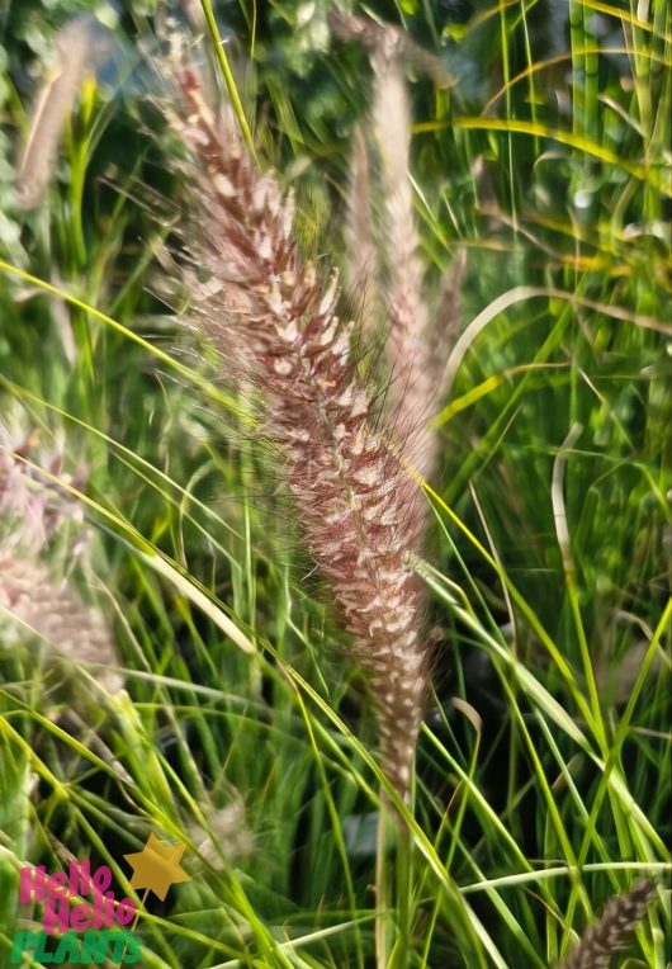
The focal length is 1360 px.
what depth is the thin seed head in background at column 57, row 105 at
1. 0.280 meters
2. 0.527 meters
2
